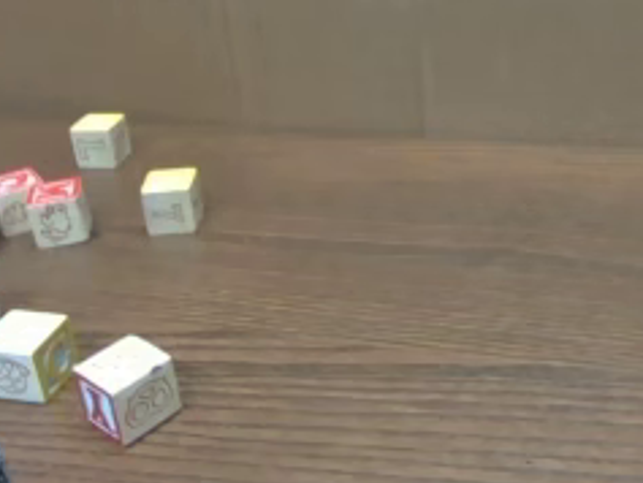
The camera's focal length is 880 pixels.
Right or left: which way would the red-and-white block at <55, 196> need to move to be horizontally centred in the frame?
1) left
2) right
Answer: 2
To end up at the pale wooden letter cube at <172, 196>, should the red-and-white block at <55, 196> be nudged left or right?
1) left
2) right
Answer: 2
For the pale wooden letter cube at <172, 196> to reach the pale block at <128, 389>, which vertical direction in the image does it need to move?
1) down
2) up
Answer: 1
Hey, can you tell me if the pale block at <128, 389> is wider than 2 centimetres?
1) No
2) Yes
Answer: 2
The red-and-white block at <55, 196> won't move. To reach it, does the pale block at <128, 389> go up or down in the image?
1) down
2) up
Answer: 2
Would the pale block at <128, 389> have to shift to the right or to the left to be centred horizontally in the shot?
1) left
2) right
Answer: 2
